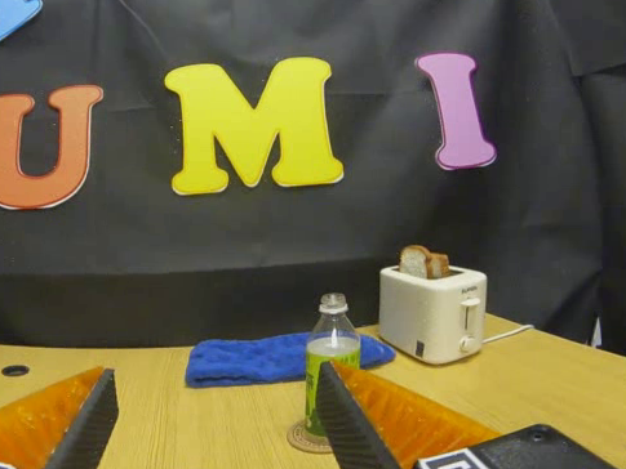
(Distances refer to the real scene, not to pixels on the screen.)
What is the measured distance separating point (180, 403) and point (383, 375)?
0.30m

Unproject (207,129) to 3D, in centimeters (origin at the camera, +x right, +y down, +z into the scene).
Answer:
(-19.4, -22.5, 73.4)

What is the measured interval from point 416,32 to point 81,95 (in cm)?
74.9

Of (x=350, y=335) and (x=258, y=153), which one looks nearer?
(x=350, y=335)

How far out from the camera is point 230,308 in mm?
757

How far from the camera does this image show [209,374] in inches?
22.74

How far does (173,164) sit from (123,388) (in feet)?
1.52

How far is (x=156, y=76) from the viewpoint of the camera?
0.71m

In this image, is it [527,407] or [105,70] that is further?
[105,70]

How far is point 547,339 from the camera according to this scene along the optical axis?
64.4cm

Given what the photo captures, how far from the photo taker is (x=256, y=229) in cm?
75.7

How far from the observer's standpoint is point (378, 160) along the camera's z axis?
79.9 centimetres

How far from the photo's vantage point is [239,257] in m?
0.75

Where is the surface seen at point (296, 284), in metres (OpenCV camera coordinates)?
(-0.029, 0.107, 0.782)

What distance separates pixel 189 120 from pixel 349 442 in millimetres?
732

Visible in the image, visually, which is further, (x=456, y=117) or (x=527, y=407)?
(x=456, y=117)

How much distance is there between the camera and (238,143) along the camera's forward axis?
0.74 meters
